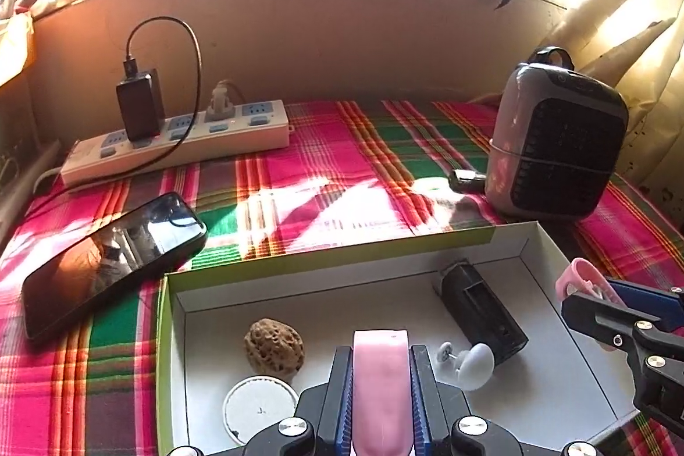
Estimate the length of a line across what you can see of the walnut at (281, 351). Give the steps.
Actual size ≈ 3.1 cm
Edge pixels: (243, 340), (304, 358)
Size in pixels = √((304 − 243)² + (358 − 340)²) = 64 px
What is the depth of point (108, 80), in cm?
33.2
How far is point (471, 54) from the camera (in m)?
0.452
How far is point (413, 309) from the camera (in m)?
0.214
